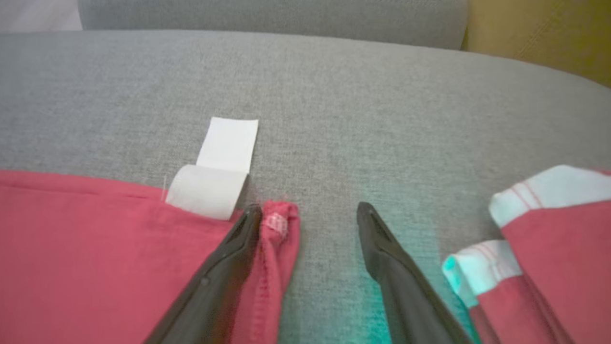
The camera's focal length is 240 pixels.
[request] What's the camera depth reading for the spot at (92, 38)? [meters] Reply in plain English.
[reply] Maybe 0.181 meters.
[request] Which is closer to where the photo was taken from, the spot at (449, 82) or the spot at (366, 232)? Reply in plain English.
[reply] The spot at (366, 232) is nearer.
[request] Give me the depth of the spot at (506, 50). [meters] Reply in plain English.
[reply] Looks like 0.316 meters.
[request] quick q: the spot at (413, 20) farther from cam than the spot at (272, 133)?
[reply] Yes.
